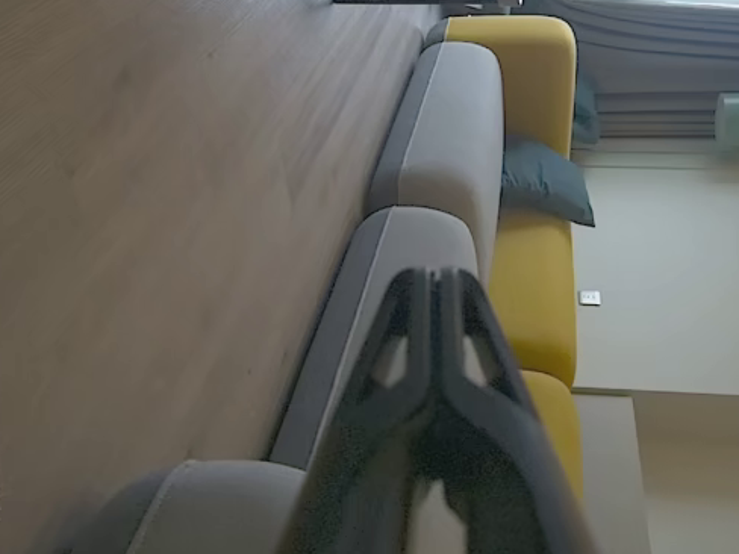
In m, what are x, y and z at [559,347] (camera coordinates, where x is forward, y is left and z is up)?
(2.326, -0.598, -0.222)

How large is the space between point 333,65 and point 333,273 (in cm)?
51.2

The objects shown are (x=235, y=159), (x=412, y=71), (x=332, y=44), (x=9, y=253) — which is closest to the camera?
(x=9, y=253)

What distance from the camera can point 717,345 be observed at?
273.4 centimetres

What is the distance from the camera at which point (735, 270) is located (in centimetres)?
308.1

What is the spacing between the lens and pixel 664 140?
396.7cm

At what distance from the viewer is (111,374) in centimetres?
94.7

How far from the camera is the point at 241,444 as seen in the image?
1347 millimetres

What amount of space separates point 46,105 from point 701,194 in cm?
340.1

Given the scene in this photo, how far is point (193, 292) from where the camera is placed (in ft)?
3.74

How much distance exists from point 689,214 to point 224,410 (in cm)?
280.4

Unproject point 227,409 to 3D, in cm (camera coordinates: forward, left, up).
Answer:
(128.8, 23.1, -21.5)

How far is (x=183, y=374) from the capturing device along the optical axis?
3.702ft

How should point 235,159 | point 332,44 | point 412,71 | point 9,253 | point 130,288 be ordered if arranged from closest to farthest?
point 9,253
point 130,288
point 235,159
point 332,44
point 412,71

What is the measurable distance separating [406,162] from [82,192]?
4.450ft

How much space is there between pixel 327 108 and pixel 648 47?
103.26 inches

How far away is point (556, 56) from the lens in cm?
293.2

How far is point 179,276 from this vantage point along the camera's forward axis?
110.0 cm

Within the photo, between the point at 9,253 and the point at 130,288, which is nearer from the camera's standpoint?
the point at 9,253

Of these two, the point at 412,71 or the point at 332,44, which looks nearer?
the point at 332,44

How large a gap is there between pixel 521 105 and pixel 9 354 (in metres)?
2.62

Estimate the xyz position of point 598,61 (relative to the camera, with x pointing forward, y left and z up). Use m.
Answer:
(3.797, -1.229, 1.165)

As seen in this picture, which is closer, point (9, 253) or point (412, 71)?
point (9, 253)
